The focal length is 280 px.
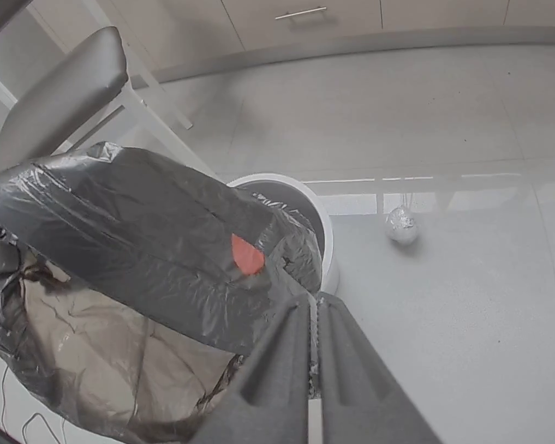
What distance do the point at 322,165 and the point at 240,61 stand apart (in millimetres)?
559

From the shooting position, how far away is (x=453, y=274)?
1.702ft

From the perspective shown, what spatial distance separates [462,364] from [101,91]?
76.9cm

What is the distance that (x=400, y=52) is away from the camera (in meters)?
0.747

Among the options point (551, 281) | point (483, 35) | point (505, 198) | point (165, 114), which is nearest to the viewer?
point (551, 281)

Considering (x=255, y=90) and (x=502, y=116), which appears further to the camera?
(x=255, y=90)

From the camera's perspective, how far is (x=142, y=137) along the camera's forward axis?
999 millimetres

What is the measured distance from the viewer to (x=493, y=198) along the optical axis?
52.7cm

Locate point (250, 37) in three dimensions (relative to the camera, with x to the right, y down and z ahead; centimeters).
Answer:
(-9.7, -57.0, 76.2)

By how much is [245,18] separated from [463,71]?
2.264 ft

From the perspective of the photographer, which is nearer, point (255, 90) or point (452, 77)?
point (452, 77)

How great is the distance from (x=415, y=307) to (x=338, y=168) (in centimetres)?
36.7

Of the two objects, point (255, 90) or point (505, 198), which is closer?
point (505, 198)

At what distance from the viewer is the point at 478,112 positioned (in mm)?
597

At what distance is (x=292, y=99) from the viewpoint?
0.821 metres

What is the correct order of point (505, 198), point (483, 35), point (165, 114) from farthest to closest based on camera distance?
point (165, 114)
point (483, 35)
point (505, 198)

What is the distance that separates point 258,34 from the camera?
0.748 metres

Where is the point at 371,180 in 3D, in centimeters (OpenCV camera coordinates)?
(22.4, -9.4, 64.6)

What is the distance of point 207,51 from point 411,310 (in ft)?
3.167

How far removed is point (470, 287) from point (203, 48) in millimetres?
1026

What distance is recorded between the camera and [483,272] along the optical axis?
497 mm

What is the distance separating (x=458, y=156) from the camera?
0.585 meters

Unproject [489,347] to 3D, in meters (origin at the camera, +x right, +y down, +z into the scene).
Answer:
(0.390, 0.266, 0.451)
